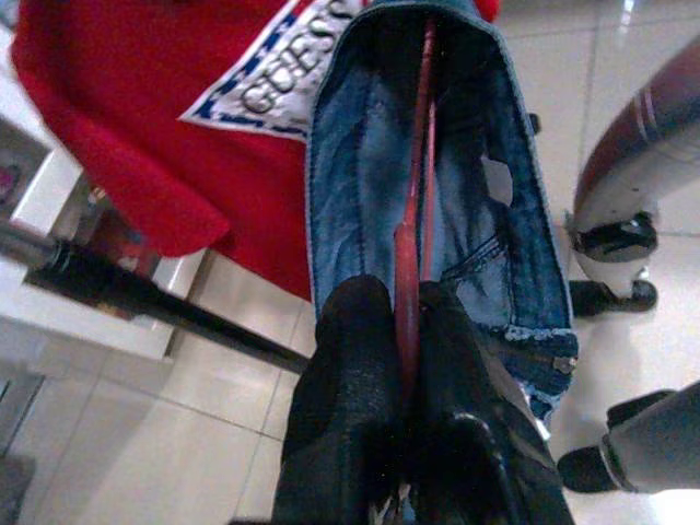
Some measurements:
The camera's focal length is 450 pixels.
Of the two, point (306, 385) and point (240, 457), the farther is point (240, 457).
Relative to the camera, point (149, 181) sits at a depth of 45.1cm.
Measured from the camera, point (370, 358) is 6.6cm away.
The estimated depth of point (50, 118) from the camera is 37.7cm.
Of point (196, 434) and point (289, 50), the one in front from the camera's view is point (289, 50).
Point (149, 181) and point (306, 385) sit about 44.6cm from each other.
